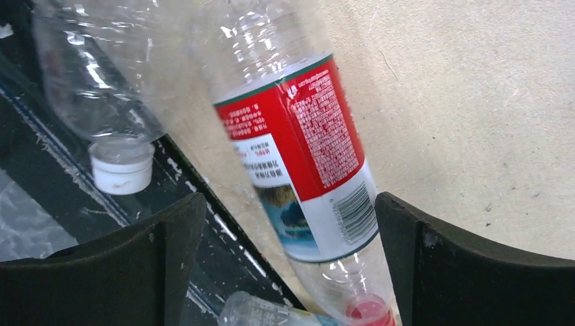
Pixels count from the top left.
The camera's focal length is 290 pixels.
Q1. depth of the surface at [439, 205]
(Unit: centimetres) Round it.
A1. 20cm.

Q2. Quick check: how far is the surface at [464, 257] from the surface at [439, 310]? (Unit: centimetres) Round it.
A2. 2cm.

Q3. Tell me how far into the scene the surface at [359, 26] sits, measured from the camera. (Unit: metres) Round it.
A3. 0.16m.

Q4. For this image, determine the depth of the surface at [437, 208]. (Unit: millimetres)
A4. 201mm.

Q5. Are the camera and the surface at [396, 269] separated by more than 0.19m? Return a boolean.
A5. False

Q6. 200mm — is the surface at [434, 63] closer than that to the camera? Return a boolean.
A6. True

